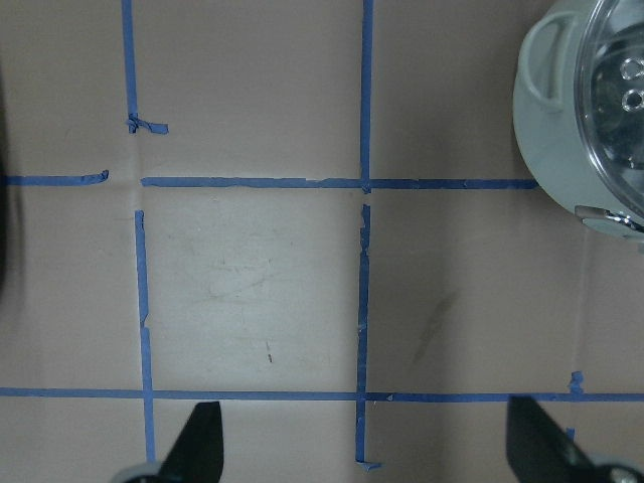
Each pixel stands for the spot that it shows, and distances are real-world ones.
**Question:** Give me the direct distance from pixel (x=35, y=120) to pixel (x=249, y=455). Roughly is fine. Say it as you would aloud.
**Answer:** Forty-three centimetres.

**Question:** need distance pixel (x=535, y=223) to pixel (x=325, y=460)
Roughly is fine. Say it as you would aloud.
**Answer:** Thirty-five centimetres.

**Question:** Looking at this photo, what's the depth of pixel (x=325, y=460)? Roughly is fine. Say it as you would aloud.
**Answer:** Fifty-four centimetres.

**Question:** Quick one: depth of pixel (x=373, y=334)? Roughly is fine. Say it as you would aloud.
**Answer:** Fifty-one centimetres.

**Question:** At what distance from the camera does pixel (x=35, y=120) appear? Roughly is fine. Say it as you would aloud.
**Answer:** Forty-eight centimetres.

